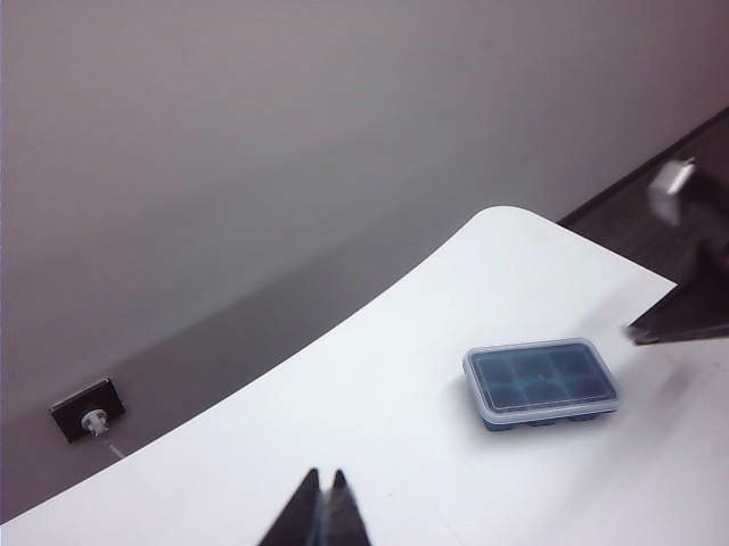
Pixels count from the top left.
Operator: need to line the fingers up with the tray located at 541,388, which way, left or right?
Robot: Right
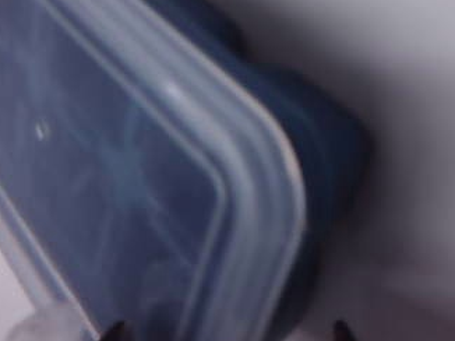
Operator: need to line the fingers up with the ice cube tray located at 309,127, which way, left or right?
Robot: Right
